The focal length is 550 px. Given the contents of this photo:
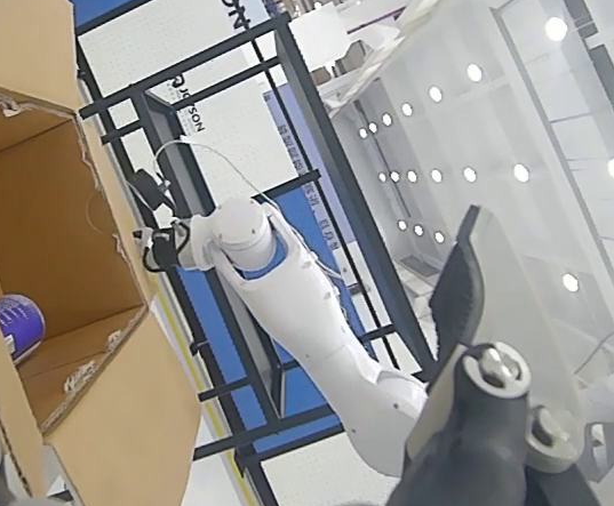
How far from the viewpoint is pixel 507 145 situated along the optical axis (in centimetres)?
601.8

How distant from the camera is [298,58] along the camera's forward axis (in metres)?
1.105

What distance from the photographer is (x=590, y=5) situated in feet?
15.638

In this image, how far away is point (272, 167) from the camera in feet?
10.932

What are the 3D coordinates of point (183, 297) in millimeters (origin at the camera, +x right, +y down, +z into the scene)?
(-781, 289, 3478)

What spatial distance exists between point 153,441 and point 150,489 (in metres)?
0.046

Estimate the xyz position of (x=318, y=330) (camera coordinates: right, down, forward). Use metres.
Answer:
(0.013, 0.097, 0.718)

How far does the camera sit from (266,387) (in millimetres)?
1264

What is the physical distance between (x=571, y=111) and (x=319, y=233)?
3.197 meters

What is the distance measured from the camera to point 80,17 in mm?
3079

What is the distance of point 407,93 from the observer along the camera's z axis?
20.556 ft

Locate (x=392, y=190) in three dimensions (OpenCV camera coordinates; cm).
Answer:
(95.6, -71.6, 643.4)

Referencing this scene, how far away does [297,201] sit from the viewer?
337.3 cm

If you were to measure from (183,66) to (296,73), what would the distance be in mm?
234

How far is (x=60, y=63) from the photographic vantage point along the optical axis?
497mm

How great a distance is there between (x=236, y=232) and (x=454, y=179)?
6064 mm

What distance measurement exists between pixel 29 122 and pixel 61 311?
212mm

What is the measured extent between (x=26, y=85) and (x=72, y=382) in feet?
0.826
